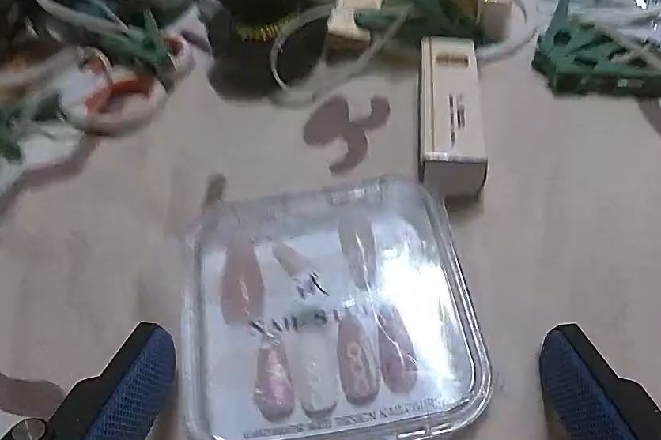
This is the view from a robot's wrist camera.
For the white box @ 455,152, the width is 0.018 m.
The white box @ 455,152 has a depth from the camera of 0.136 m.
